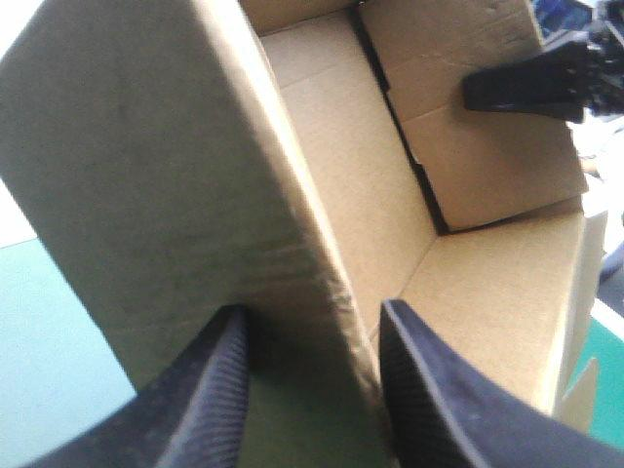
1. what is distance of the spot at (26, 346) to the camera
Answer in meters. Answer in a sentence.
Measured from the camera, the spot at (26, 346) is 0.432 meters away.
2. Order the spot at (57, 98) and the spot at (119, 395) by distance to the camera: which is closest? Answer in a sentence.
The spot at (57, 98) and the spot at (119, 395) differ in depth, and the closer of them is the spot at (57, 98).
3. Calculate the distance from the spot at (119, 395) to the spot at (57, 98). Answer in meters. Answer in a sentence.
The estimated distance from the spot at (57, 98) to the spot at (119, 395) is 0.372 meters.
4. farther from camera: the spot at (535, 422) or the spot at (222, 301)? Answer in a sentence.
Of the pair the spot at (535, 422) and the spot at (222, 301), the one farther out is the spot at (222, 301).
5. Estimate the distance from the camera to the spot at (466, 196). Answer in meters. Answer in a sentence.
The spot at (466, 196) has a depth from the camera of 0.359 meters.
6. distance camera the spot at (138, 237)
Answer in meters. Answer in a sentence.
As far as I can tell, the spot at (138, 237) is 0.131 meters from the camera.
